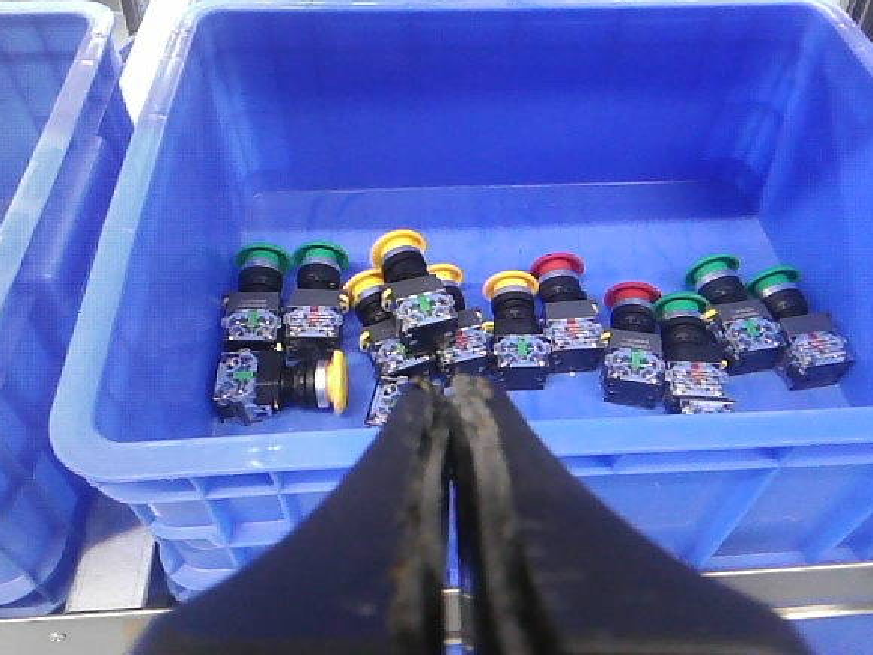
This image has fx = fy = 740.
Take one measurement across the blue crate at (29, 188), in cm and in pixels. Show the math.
Physical size: about 34.4 cm
Edges: (47, 3), (47, 610)
Apparent size = 610 - 3 = 607 px
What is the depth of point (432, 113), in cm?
53.3
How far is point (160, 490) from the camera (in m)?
0.28
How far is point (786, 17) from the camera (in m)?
0.49
